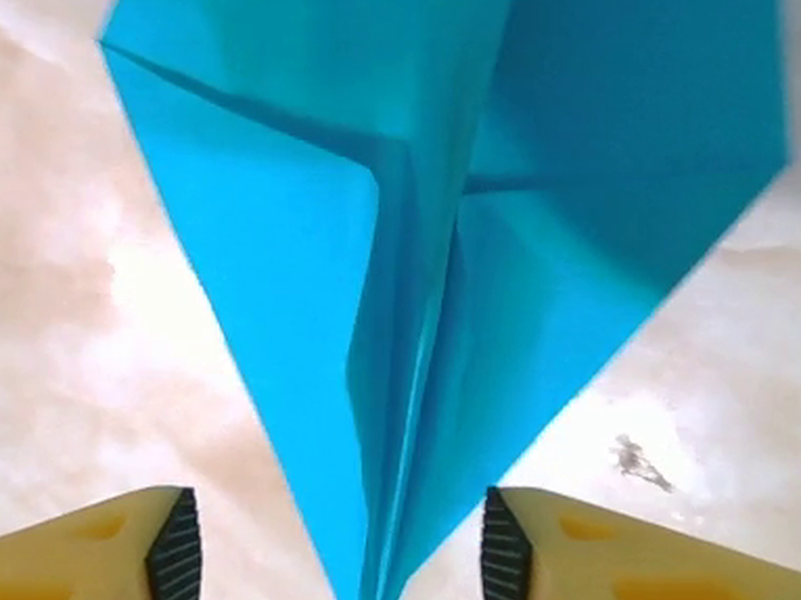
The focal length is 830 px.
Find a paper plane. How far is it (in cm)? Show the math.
Location: (444, 122)
Edges: (156, 185), (787, 151)
Apparent size = sqrt((787 - 156)^2 + (185 - 151)^2) = 632 px
Real size: about 11.4 cm
Depth = focal length * real size / apparent size = 830 * 11.4 / 632 = 15.0 cm
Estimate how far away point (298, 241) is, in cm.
15.5
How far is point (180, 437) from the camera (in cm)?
18.0
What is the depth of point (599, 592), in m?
0.07
